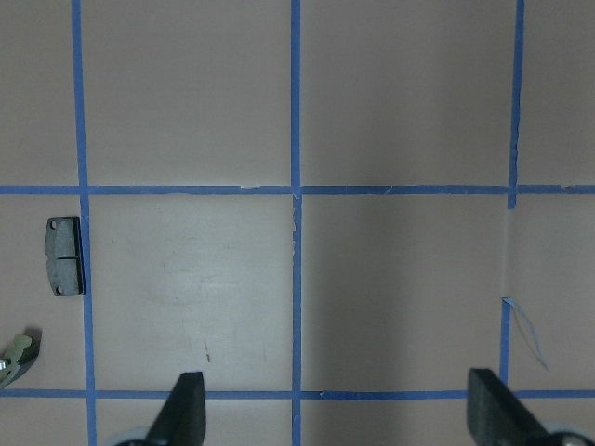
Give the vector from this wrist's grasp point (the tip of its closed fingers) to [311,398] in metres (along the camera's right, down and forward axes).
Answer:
(0.002, 0.146, 0.345)

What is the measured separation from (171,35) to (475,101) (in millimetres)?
342

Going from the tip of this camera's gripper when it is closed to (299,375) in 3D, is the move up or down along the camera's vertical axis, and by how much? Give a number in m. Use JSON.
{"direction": "down", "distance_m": 0.119}

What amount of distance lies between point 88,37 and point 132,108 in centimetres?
8.9

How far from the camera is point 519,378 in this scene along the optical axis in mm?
503

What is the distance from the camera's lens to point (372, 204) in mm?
486

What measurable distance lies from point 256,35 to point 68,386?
1.500ft

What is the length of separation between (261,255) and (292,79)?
0.652ft

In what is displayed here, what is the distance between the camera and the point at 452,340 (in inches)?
19.65

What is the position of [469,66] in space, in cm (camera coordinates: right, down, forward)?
(18.7, -17.4, 47.3)

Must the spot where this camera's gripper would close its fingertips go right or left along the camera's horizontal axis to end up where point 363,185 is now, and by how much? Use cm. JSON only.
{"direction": "right", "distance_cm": 6.0}

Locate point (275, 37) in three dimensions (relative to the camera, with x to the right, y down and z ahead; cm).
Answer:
(-2.7, -20.5, 47.1)

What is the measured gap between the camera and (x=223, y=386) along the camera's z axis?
50.5 centimetres

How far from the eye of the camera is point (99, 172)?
1.591ft

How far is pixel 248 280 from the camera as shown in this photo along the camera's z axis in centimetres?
49.5

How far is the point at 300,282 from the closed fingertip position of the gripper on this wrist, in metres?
0.33

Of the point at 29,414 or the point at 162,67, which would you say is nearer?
the point at 162,67

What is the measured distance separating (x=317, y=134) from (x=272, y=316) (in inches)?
8.41

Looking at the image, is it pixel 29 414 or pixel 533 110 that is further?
pixel 29 414

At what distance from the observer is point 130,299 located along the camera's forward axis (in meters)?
0.50

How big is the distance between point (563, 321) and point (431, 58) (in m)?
0.34

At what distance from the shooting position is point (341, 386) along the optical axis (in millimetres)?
505

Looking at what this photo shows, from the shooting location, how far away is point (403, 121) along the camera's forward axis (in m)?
0.48

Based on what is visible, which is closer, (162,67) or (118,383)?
(162,67)

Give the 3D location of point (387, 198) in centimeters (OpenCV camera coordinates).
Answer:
(9.8, -3.0, 48.6)
